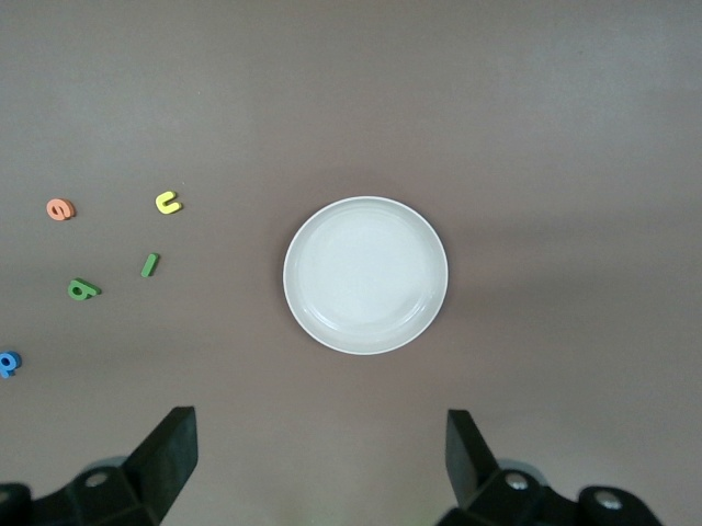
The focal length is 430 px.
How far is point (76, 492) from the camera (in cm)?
10.1
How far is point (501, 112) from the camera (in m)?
0.488
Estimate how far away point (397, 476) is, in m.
0.609
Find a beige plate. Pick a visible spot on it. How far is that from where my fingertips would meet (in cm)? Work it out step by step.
Where the fingertips would meet: pixel (325, 419), depth ≈ 16.4 cm
Beige plate: pixel (366, 273), depth ≈ 52.9 cm
Forward = object depth − fingertip depth = 52.9 − 16.4 = 36.5 cm
Right of the fingertips ≈ 2.7 cm
Down from the fingertips ≈ -4.9 cm
Distance = √(forward² + right² + down²) = √(36.5² + 2.7² + (-4.9)²) = 36.9 cm
